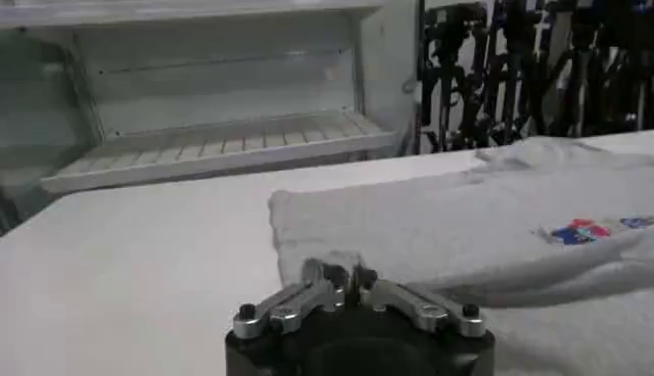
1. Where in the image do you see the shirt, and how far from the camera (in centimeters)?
480,219, 37.7 centimetres
